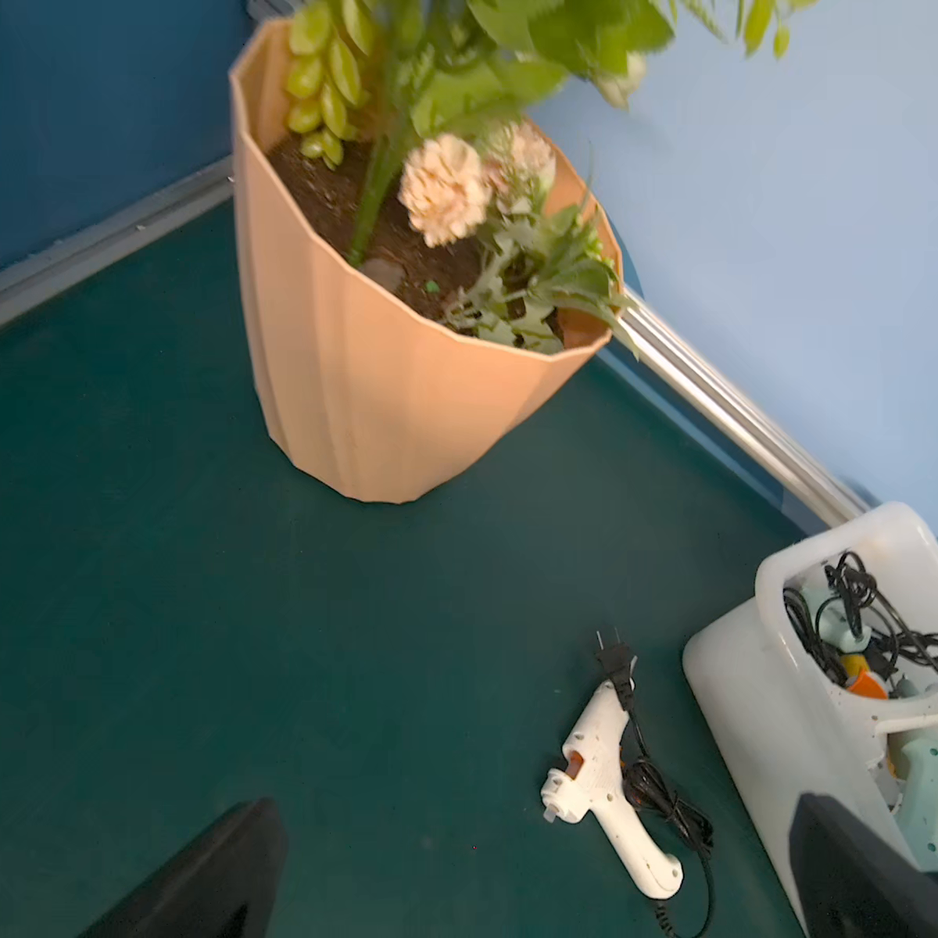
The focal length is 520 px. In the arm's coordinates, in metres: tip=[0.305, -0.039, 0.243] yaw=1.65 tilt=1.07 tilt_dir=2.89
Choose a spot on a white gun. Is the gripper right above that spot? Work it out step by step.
White gun: pixel (605, 772)
Going straight down, the gripper lands at: (314, 817)
Gap right in the image: about 0.168 m
Gap up in the image: about 0.023 m
Image right, in the arm's axes = (cos(yaw), sin(yaw)) = (cos(1.65), sin(1.65)) = (-0.079, 0.997)
Image up, in the arm's axes = (-sin(yaw), cos(yaw)) = (-0.997, -0.079)
Move = gap right * image right + gap up * image up = 0.168 * (-0.079, 0.997) + 0.023 * (-0.997, -0.079) = (-0.036, 0.166) m
Target = tip + move = (0.305, -0.039) + (-0.036, 0.166) = (0.269, 0.127) m
Distance to move = sqrt((-0.036)^2 + 0.166^2) = 0.170 m
Lined up (within 0.02 m)? 0.170 >= 0.02, so no
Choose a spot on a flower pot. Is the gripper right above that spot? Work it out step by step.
Flower pot: pixel (370, 389)
Going straight down, the gripper lands at: (314, 817)
Gap right in the image: about -0.029 m (as if seen from straight overhead; perspective puts the point's pixel right of the landing spot)
Gap up in the image: about 0.154 m
Image right, in the arm's axes = (cos(yaw), sin(yaw)) = (cos(1.65), sin(1.65)) = (-0.079, 0.997)
Image up, in the arm's axes = (-sin(yaw), cos(yaw)) = (-0.997, -0.079)
Move = gap right * image right + gap up * image up = -0.029 * (-0.079, 0.997) + 0.154 * (-0.997, -0.079) = (-0.151, -0.041) m
Target = tip + move = (0.305, -0.039) + (-0.151, -0.041) = (0.154, -0.080) m
Distance to move = sqrt((-0.151)^2 + (-0.041)^2) = 0.156 m
Lined up (within 0.02 m)? 0.156 >= 0.02, so no
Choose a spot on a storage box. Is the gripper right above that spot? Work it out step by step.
Storage box: pixel (726, 690)
Going straight down, the gripper lands at: (314, 817)
Gap right in the image: about 0.265 m
Gap up in the image: about 0.075 m
Image right, in the arm's axes = (cos(yaw), sin(yaw)) = (cos(1.65), sin(1.65)) = (-0.079, 0.997)
Image up, in the arm's axes = (-sin(yaw), cos(yaw)) = (-0.997, -0.079)
Move = gap right * image right + gap up * image up = 0.265 * (-0.079, 0.997) + 0.075 * (-0.997, -0.079) = (-0.096, 0.258) m
Target = tip + move = (0.305, -0.039) + (-0.096, 0.258) = (0.209, 0.219) m
Distance to move = sqrt((-0.096)^2 + 0.258^2) = 0.275 m
Lined up (within 0.02 m)? 0.275 >= 0.02, so no
